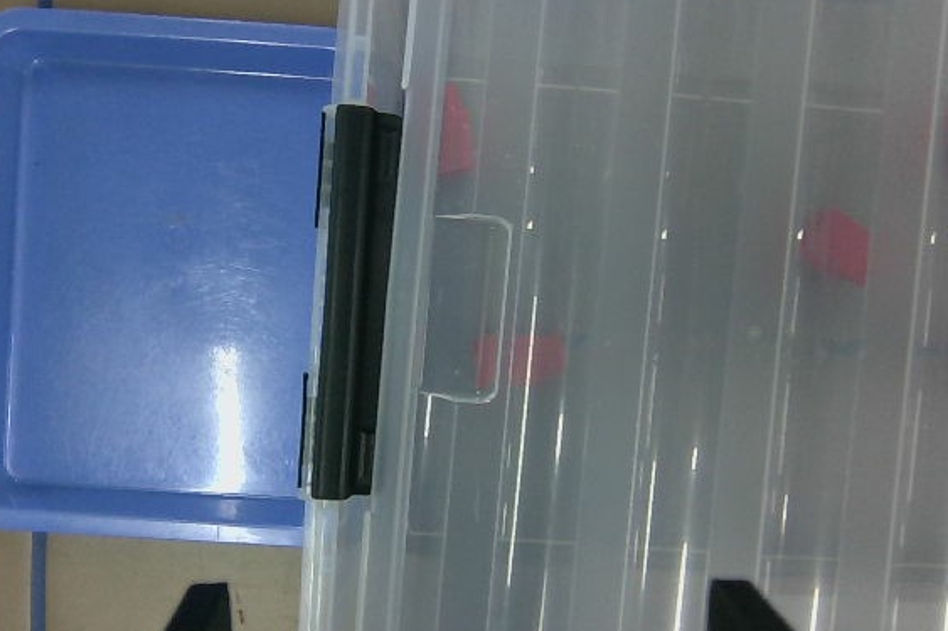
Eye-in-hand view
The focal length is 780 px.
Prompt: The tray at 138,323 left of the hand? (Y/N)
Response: Y

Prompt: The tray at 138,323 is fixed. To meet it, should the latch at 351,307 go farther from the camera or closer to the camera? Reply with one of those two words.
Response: farther

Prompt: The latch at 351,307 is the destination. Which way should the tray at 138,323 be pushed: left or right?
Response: right

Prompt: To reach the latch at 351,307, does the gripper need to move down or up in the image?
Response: up

